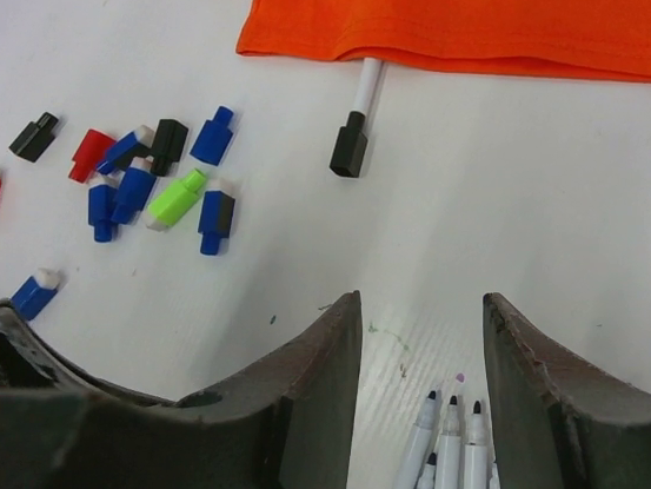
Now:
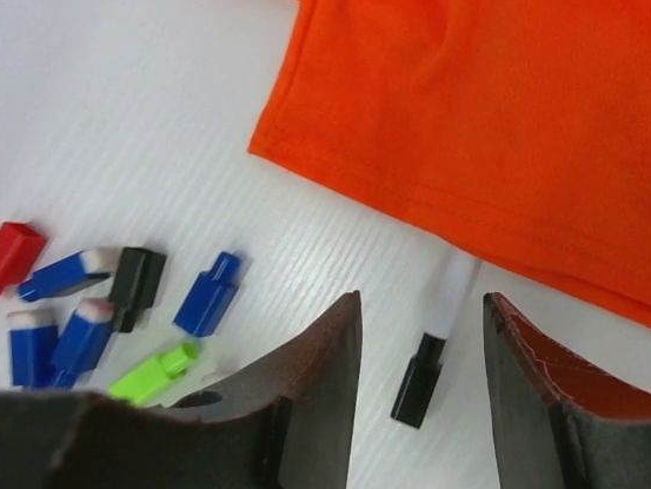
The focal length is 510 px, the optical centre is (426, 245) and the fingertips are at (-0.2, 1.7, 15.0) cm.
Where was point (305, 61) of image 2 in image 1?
out of view
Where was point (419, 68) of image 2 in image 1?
out of view
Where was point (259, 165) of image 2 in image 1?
[243, 60]
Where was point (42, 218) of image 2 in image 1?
[113, 130]
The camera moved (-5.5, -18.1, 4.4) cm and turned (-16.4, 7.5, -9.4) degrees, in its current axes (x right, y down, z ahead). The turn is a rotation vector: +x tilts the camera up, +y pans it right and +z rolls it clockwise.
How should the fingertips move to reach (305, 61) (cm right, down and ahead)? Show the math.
In image 1: out of view, so can't triangulate
Depth by eye ≈ 19.3 cm
Right of the camera = (x − centre x) × depth / focal length = (305 − 426) × 19.3 / 510 = -4.6 cm
Down from the camera = (y − centre y) × depth / focal length = (61 − 245) × 19.3 / 510 = -7.0 cm
Offset = (right, down, depth) − fingertips = (-4.6, -7.0, 19.3) − (-0.2, 1.7, 15.0) = (-4.4, -8.7, 4.3) cm
Between the fingers? no
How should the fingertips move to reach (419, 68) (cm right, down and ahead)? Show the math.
In image 1: out of view, so can't triangulate
Depth by eye ≈ 19.0 cm
Right of the camera = (x − centre x) × depth / focal length = (419 − 426) × 19.0 / 510 = -0.3 cm
Down from the camera = (y − centre y) × depth / focal length = (68 − 245) × 19.0 / 510 = -6.6 cm
Offset = (right, down, depth) − fingertips = (-0.3, -6.6, 19.0) − (-0.2, 1.7, 15.0) = (-0.1, -8.3, 4.0) cm
Between the fingers? no
